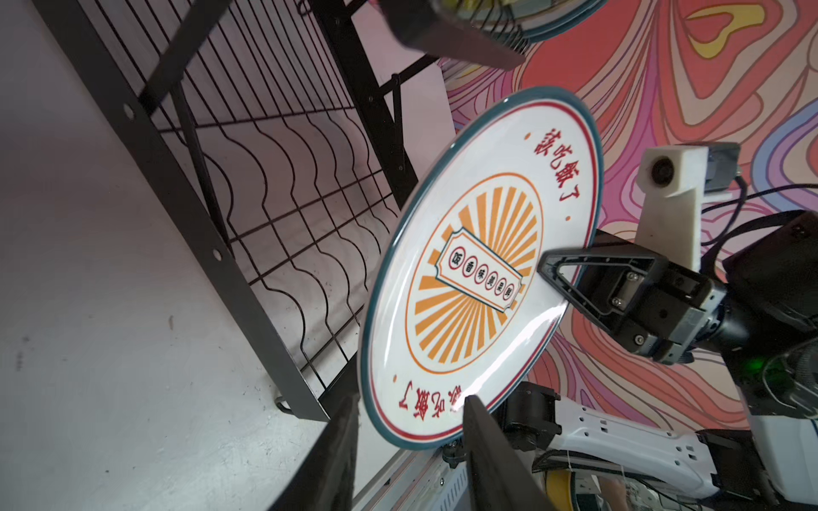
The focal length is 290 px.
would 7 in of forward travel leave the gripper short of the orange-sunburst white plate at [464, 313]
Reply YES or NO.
NO
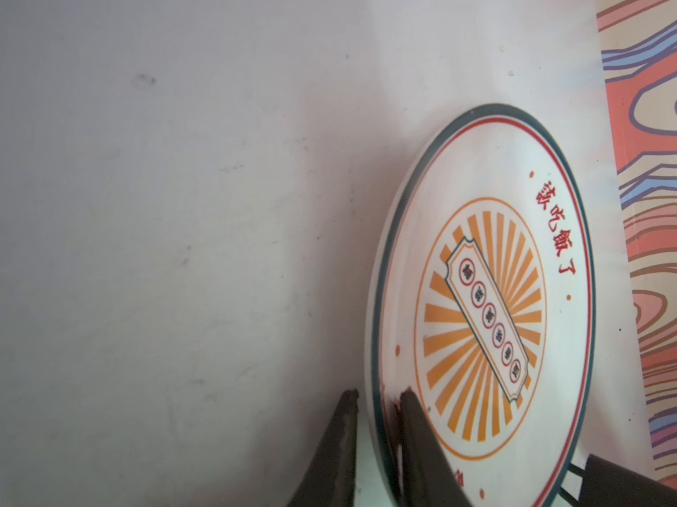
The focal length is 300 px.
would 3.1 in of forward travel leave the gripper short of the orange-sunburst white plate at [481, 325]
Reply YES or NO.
NO
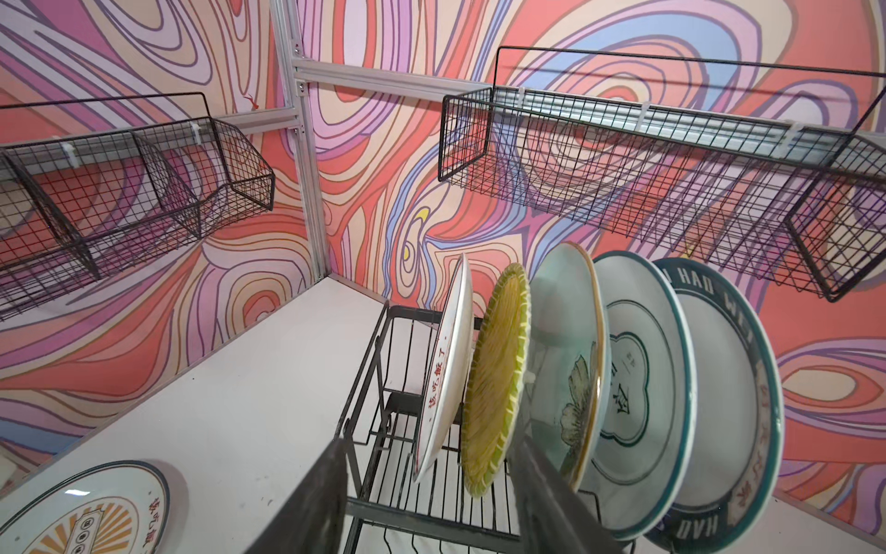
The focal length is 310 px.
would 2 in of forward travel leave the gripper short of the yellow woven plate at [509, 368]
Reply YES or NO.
YES
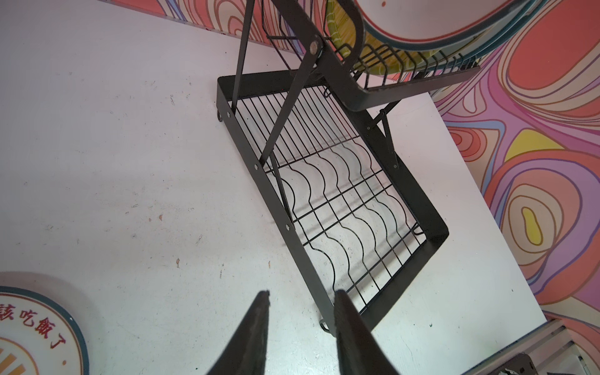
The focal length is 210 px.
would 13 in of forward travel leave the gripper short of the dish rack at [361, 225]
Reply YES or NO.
NO
